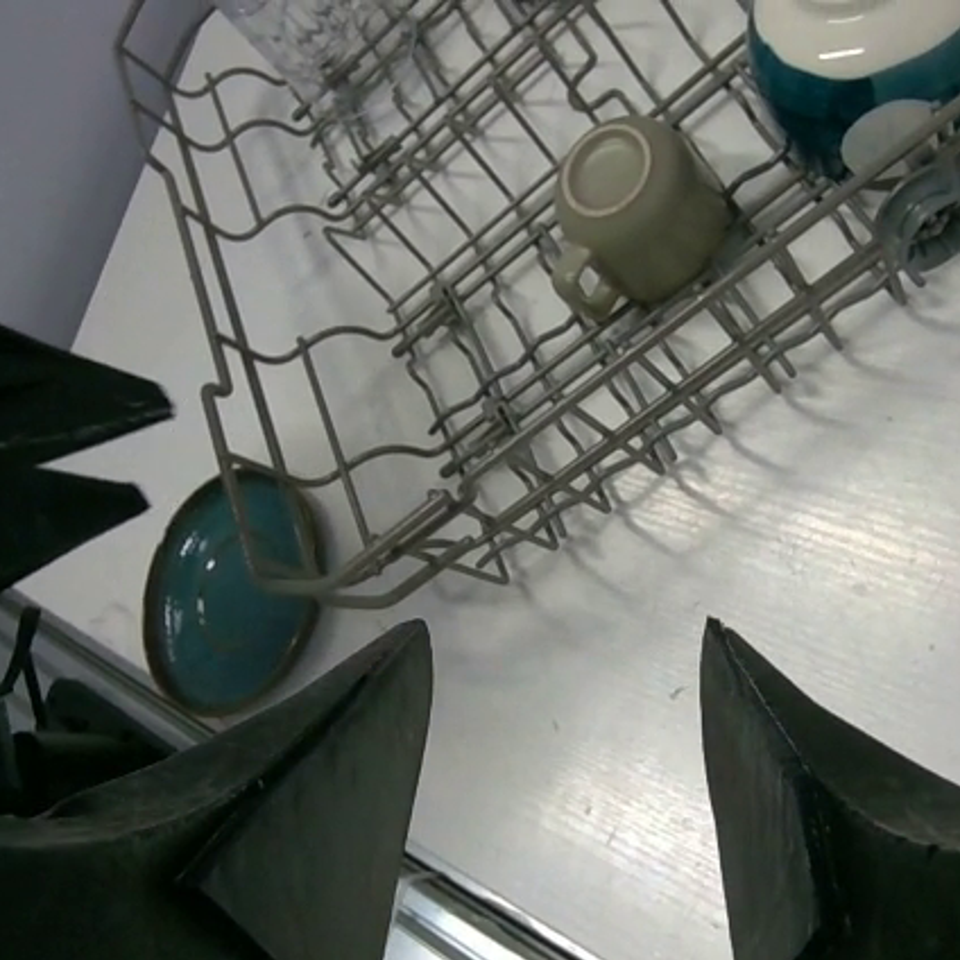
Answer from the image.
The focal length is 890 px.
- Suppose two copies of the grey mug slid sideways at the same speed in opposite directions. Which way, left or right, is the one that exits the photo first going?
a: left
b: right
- b
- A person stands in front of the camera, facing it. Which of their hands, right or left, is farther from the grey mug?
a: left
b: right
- b
